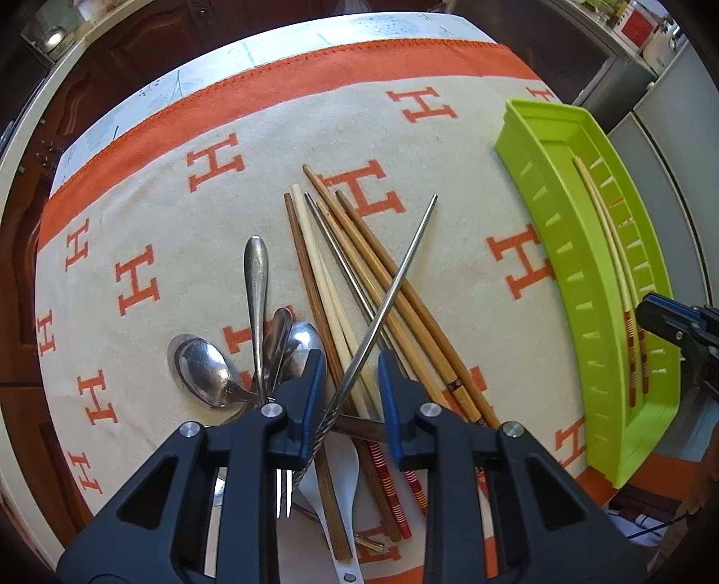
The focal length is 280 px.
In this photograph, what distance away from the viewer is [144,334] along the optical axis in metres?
0.151

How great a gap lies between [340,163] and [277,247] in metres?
0.072

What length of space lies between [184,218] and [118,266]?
0.074 m

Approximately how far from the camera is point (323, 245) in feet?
0.537

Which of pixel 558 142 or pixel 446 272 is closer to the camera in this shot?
pixel 446 272

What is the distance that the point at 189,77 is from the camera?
214 mm

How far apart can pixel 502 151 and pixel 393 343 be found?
166 millimetres

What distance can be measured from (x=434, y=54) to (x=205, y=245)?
11.52 inches

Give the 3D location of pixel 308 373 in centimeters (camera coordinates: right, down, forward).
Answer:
(-1.7, 3.6, 10.4)

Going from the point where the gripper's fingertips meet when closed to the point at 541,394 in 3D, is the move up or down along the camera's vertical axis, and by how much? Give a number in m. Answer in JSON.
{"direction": "down", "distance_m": 0.041}

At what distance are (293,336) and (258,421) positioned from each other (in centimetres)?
7.9

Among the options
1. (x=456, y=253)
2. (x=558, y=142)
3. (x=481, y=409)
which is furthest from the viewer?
(x=558, y=142)

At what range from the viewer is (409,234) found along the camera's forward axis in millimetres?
166

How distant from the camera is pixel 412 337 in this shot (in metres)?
0.152

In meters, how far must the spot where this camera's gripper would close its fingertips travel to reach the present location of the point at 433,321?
0.051

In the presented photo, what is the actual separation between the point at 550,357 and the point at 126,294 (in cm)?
30.9

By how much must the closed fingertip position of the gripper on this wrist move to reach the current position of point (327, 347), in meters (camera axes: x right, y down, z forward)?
(-0.014, 0.001, 0.019)

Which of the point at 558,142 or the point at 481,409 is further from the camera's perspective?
the point at 558,142

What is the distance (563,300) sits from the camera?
0.510 feet

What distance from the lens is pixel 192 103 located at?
19.7 cm

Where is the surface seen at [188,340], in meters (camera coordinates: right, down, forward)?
(-0.104, 0.037, 0.150)

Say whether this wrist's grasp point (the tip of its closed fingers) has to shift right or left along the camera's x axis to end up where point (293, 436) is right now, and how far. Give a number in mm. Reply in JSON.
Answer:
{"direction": "left", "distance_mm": 17}

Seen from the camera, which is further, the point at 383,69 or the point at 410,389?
the point at 383,69

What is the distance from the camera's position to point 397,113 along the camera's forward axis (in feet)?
0.618

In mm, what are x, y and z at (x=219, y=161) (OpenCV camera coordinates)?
(-101, -91, 179)

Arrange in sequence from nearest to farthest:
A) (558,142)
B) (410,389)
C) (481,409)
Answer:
(410,389)
(481,409)
(558,142)

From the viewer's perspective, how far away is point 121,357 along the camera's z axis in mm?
147
